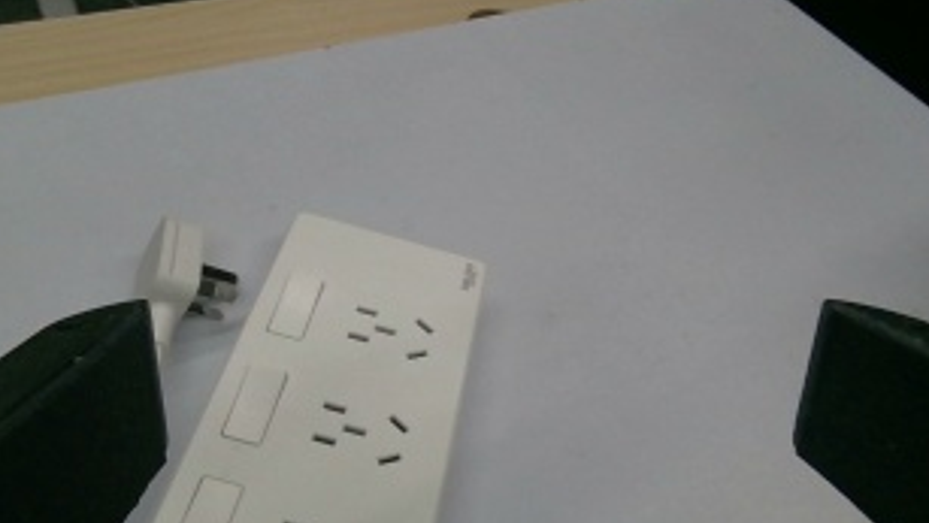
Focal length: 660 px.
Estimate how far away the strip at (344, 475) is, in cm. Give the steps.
Physical size ≈ 8.3 cm
Edges: (193, 445), (439, 495)
Apparent size = √((439 - 193)² + (495 - 445)²) = 251 px
Depth = focal length · physical size / apparent size = 660 · 8.3 / 251 = 21.8 cm
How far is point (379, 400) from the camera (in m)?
0.24
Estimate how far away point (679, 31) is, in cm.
47.6
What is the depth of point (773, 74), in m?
0.47
